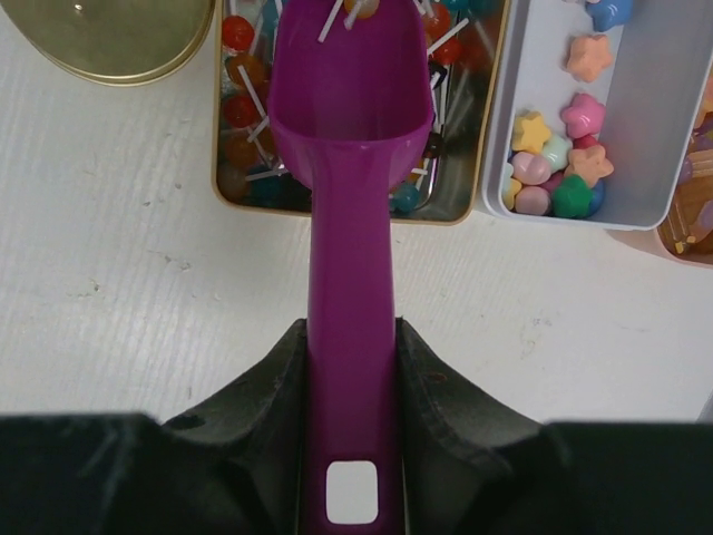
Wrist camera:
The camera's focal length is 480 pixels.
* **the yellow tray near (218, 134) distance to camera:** 218 mm.
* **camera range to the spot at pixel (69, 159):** 214 mm.
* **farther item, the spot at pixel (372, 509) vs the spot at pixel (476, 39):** The spot at pixel (476, 39).
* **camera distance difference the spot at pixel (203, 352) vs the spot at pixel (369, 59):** 63 mm.
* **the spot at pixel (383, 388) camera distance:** 113 mm.
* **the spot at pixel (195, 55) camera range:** 217 mm.
